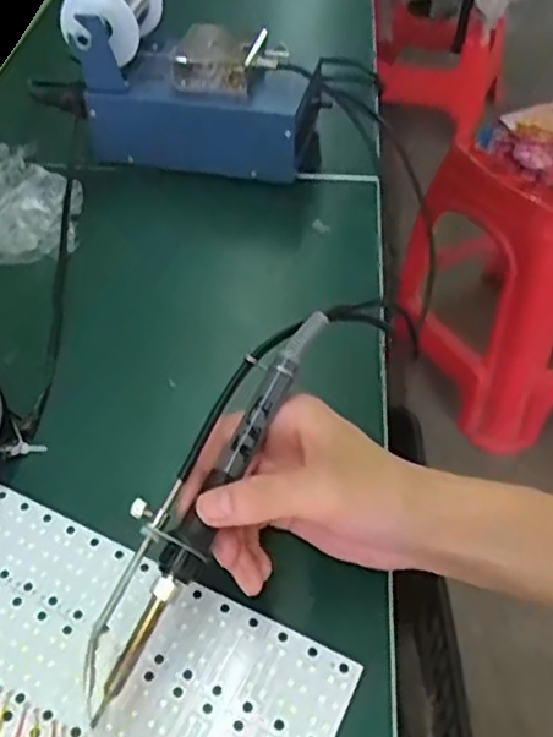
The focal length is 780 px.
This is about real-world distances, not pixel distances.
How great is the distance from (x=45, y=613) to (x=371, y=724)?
166mm

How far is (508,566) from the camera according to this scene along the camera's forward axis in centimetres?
38.1

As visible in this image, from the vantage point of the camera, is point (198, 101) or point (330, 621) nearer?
point (330, 621)

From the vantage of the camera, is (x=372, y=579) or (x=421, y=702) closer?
(x=372, y=579)

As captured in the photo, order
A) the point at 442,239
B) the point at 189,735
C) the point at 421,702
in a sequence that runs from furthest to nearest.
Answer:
1. the point at 442,239
2. the point at 421,702
3. the point at 189,735

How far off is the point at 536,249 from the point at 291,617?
928 mm

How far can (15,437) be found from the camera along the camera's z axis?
17.72 inches

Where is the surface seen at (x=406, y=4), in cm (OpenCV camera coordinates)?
(31.2, -87.3, 186.2)

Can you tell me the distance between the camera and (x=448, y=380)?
1.422m

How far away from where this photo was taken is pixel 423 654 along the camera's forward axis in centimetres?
107.1

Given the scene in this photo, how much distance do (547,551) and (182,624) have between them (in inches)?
7.10

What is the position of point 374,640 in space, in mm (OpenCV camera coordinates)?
(48, 133, 386)

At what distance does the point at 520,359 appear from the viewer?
4.490ft

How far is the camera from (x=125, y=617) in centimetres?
38.5

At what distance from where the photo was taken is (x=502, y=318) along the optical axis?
132.4 cm

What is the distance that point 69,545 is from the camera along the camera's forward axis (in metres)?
0.412

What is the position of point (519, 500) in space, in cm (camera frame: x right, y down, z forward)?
(11.8, 6.4, 38.9)

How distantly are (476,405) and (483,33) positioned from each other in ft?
2.910

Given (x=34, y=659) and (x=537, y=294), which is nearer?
(x=34, y=659)

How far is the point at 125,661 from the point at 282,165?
413mm

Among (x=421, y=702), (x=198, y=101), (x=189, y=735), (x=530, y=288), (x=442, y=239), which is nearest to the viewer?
(x=189, y=735)

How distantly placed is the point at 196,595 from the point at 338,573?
0.243 feet

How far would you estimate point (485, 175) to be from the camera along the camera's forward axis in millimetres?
1217
